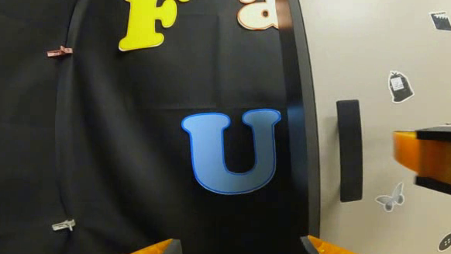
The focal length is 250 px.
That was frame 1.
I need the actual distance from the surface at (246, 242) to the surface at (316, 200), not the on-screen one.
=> about 57.4 cm
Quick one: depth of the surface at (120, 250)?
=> about 81.7 cm
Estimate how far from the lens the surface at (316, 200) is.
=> about 32.6 cm
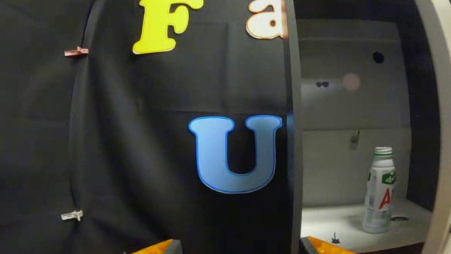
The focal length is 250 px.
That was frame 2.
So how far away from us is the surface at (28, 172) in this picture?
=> about 64.0 cm
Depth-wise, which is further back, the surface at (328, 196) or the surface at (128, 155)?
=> the surface at (128, 155)
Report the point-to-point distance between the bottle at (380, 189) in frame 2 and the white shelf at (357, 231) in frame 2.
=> about 12.3 cm
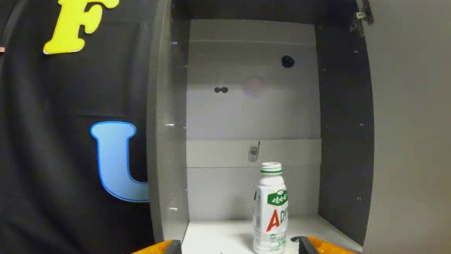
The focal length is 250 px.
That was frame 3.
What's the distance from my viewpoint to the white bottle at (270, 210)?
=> about 42.5 cm
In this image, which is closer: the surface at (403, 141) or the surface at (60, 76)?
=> the surface at (403, 141)
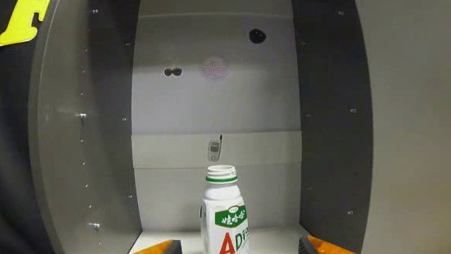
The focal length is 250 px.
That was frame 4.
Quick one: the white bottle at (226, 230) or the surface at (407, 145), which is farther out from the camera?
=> the white bottle at (226, 230)
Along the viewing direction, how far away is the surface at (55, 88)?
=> about 22.3 cm
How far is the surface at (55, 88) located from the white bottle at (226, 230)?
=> about 28.0 cm
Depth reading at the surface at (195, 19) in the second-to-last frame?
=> about 64.7 cm
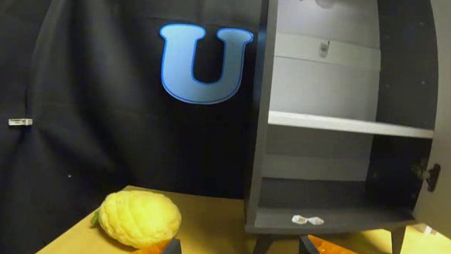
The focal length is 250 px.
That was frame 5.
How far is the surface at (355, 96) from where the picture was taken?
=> about 65.1 cm
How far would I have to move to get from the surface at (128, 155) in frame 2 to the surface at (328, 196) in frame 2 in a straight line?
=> about 71.7 cm
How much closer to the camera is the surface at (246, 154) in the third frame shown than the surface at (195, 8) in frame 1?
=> 19.9 cm
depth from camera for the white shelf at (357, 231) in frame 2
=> about 44.9 cm
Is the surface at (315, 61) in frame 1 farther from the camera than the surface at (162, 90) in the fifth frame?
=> no
